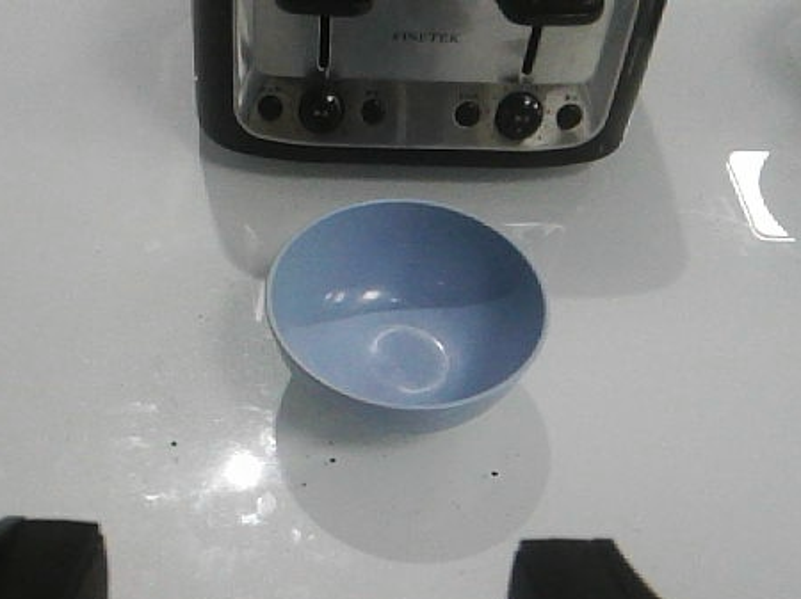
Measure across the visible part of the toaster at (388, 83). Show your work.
True size ≈ 25.4 cm
Opposite edges: (198, 83), (639, 83)
Size in pixels = 639 − 198 = 441 px
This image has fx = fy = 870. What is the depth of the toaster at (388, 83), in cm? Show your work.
Distance from the camera = focal length × true size / size in pixels = 870 × 25.4 / 441 = 50.1 cm
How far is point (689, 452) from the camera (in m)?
0.43
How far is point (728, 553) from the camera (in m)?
0.40
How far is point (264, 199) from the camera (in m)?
0.54
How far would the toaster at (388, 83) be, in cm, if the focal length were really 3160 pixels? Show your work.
Distance from the camera = focal length × true size / size in pixels = 3160 × 25.4 / 441 = 182.0 cm
